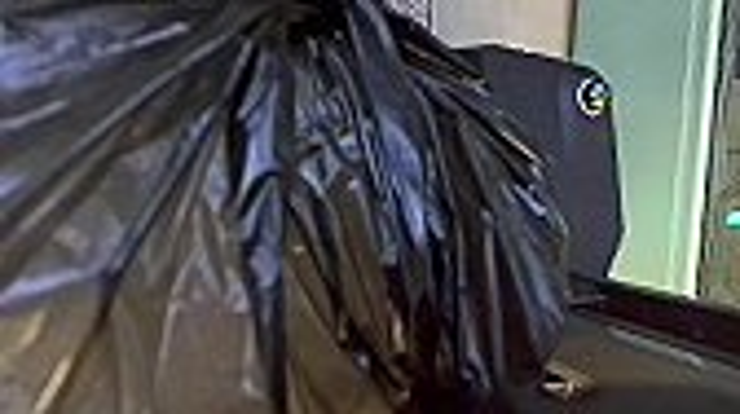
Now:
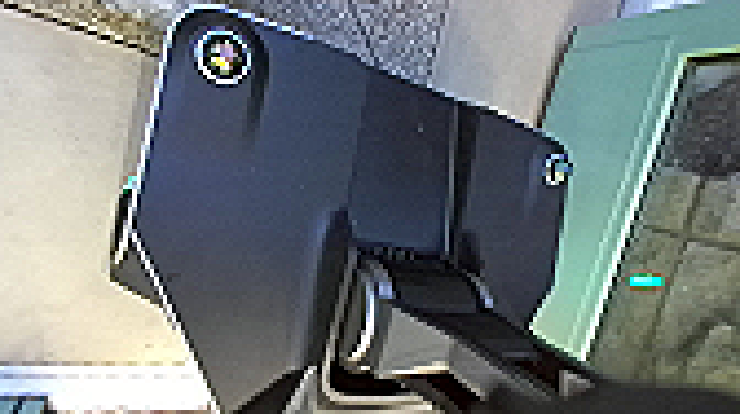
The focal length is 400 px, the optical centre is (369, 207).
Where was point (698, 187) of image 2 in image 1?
out of view
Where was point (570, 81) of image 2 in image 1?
[594, 8]
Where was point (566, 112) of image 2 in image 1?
[597, 47]
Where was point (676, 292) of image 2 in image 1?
out of view
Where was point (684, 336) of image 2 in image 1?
out of view
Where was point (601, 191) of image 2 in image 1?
[660, 121]
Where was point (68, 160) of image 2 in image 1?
hidden
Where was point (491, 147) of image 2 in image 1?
[505, 85]
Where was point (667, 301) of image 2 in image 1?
out of view
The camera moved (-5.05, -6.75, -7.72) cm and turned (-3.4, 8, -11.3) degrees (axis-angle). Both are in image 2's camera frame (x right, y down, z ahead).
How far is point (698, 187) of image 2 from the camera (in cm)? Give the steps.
In image 1: out of view, so can't triangulate
Depth ≈ 76.0 cm
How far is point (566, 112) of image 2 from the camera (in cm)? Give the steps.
In image 1: (597, 47)
Lens distortion: small
With the camera's turn undone = (597, 47) rotated by (3.4, -8, 11.3) degrees = (559, 72)
Disparity in y = 72 - 112 = -40 px
Pixels from centre = 72 - 207 = -135 px
Depth = (focal length × move down - pixels from centre × move ahead) / disparity = (400 × (-6.75) - (-135) × (-7.72)) / (-40) = (-2700 - 1042.2) / (-40) = -3742.2 / (-40) = 93.6 cm
